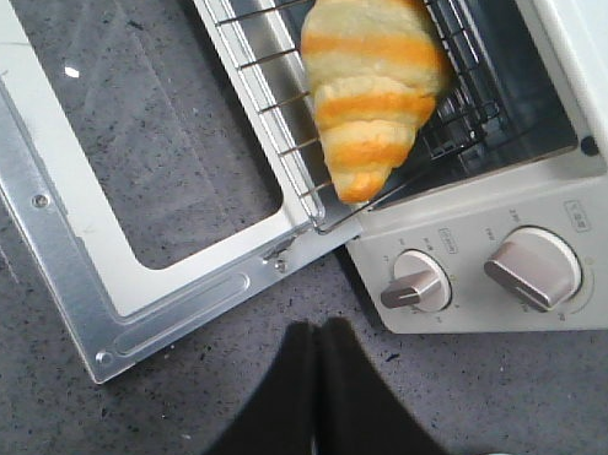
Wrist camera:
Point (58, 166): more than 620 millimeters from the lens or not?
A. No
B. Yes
A
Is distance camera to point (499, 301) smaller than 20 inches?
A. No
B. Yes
B
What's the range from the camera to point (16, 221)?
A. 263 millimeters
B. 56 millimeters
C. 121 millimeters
A
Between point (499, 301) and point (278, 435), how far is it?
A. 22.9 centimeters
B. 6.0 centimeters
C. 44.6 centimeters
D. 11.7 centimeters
A
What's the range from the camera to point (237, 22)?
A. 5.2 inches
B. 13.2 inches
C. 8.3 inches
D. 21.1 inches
B
